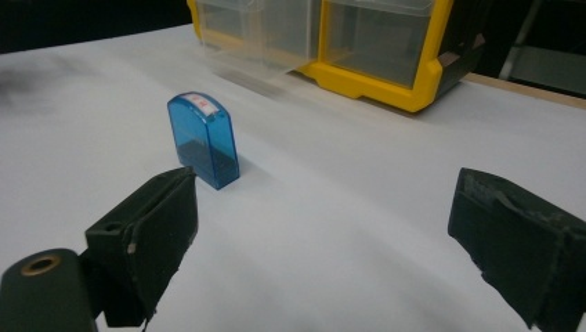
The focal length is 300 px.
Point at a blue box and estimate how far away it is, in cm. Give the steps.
Location: (203, 140)
Endpoints: (194, 92), (214, 187)
Apparent size = √((214 - 194)² + (187 - 92)²) = 97 px
True size ≈ 6.6 cm
Distance from the camera = focal length × true size / apparent size = 300 × 6.6 / 97 = 20.4 cm
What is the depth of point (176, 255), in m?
0.081
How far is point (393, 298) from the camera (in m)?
0.150
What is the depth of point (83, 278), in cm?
5.6
